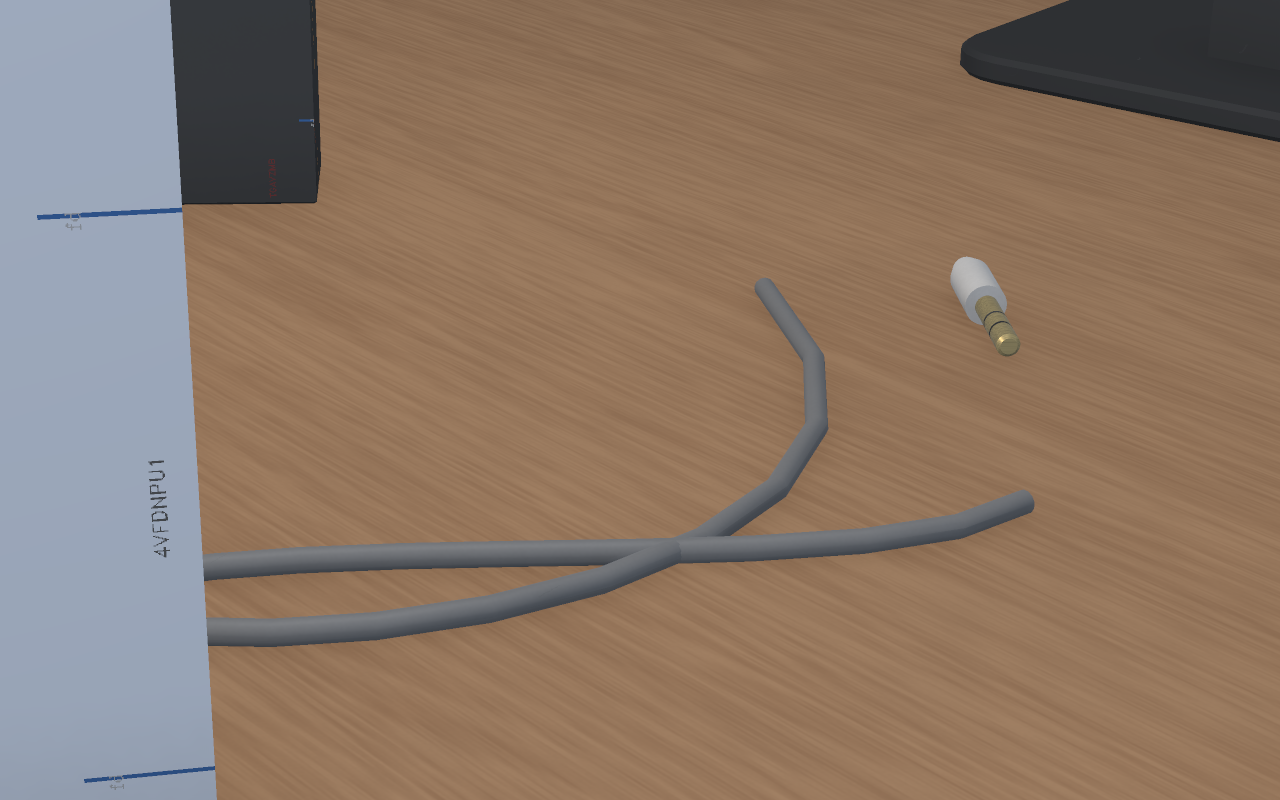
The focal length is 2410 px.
In camera coordinates, the plug at pixel x=984, y=302 has a depth of 0.645 metres.
The distance from the camera to point x=600, y=426 is 0.586 metres.
Of the two, point x=38, y=324 and point x=516, y=505, the one nearest the camera is point x=38, y=324.
Comparing how far point x=859, y=673 and point x=709, y=82 are from the camera, the farther is point x=709, y=82.
The distance between the lens and point x=67, y=261 is 0.357 metres.
Taking depth into account, point x=516, y=505 and the plug at pixel x=984, y=302 are 0.165 metres apart.
Seen from the camera, point x=117, y=335 lies at a depth of 0.363 metres.
As the crow flies, point x=600, y=426 to point x=859, y=673 is 0.131 metres.
